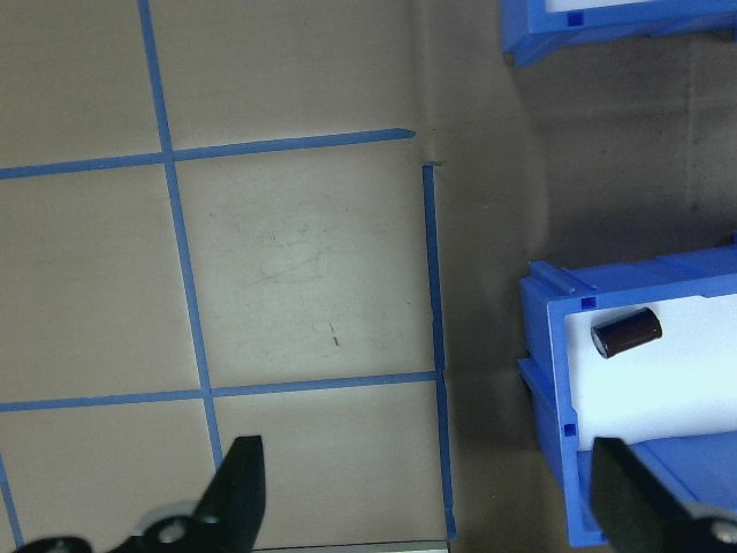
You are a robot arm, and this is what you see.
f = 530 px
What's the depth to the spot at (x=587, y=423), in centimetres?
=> About 51.4 centimetres from the camera.
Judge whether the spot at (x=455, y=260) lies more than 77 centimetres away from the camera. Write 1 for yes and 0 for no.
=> 0
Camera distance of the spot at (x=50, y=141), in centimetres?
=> Maybe 49.7 centimetres.
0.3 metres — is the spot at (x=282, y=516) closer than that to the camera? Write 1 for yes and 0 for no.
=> 0
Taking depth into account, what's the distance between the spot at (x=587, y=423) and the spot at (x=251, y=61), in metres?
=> ~0.461 metres
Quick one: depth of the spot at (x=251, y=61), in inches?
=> The camera is 18.8 inches from the spot at (x=251, y=61).
